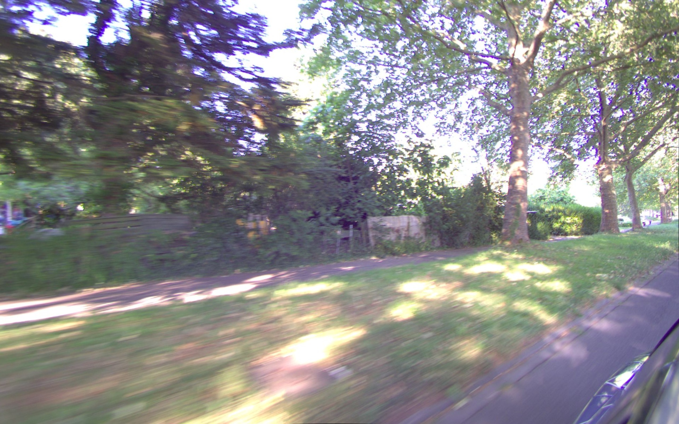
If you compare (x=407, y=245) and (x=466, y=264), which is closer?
(x=466, y=264)

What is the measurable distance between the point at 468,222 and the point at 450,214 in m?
1.05

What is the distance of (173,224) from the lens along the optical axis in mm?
10626

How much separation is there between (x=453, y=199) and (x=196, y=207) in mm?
14104

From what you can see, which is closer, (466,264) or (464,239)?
(466,264)

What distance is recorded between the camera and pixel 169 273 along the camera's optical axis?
9.56 metres

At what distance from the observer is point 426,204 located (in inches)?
791

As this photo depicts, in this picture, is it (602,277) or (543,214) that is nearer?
(602,277)

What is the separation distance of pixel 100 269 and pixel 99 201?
1.83m

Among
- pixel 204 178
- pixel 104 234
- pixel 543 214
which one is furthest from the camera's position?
pixel 543 214

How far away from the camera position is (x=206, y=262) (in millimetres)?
10069

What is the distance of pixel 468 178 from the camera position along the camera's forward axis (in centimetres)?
2386

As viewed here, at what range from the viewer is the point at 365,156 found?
64.1 ft

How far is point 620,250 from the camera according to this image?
37.2 ft

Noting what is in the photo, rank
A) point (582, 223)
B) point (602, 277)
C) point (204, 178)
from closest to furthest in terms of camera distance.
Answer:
point (602, 277)
point (204, 178)
point (582, 223)

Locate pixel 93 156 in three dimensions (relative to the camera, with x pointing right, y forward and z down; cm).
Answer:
(-445, 648, -92)

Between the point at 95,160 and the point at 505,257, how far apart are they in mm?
9909

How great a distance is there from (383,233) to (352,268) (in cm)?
451

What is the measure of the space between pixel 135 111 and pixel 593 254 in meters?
12.1

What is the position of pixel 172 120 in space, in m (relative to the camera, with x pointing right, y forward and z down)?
(-3.25, 7.02, -1.68)

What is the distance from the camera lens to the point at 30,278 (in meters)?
7.69

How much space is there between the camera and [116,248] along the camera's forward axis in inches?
359

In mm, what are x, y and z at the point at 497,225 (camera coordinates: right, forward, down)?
(10785, 23277, 1154)
